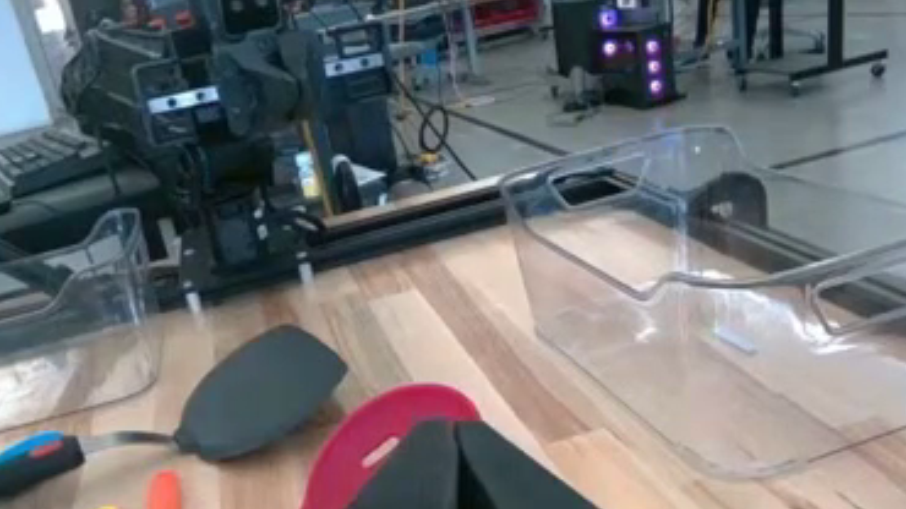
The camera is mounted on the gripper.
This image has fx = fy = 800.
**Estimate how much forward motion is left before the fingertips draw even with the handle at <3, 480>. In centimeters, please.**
29.4 centimeters

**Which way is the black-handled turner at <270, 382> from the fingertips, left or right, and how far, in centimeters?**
8.1 centimeters to the left

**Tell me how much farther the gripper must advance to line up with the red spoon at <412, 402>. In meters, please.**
0.266 meters

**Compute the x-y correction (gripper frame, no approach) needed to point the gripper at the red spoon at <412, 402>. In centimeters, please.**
0.6 centimeters to the right and 12.8 centimeters down

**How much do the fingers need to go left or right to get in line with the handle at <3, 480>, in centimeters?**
22.6 centimeters to the left

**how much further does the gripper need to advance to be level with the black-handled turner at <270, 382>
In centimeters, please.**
36.6 centimeters

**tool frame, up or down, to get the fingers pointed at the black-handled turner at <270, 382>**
down

